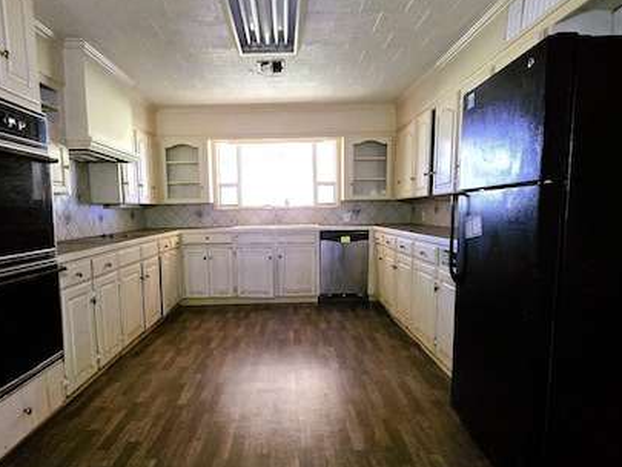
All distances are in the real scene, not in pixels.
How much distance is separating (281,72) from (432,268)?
7.88ft

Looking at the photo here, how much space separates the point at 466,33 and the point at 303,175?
2.81 m

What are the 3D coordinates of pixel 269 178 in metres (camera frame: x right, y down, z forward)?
(-0.60, -0.75, 5.50)

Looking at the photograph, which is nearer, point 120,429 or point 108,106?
point 120,429

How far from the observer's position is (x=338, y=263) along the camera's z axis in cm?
491

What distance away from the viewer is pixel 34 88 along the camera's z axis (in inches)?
80.7

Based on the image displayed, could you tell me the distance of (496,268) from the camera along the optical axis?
66.8 inches

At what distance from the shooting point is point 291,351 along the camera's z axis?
3.19 meters

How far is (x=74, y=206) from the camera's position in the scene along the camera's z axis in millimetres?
3417

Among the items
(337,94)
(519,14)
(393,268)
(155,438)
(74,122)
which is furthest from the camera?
(337,94)

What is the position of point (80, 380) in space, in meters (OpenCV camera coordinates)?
(-1.49, 0.95, 2.35)

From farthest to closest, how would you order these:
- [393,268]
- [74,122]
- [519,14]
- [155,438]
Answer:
[393,268] > [74,122] > [519,14] > [155,438]

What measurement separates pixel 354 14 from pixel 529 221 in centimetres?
204

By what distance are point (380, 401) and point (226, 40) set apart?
9.43 feet

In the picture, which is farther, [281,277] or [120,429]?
[281,277]

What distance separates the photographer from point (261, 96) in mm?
4708

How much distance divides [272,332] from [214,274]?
1.44 metres

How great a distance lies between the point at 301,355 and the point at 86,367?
1.56 meters

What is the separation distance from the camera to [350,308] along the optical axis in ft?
15.4

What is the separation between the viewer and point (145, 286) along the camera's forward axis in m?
3.54

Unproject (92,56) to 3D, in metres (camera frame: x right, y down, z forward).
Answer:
(-1.80, -1.45, 3.19)

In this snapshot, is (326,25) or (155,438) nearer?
(155,438)

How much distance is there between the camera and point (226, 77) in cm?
399
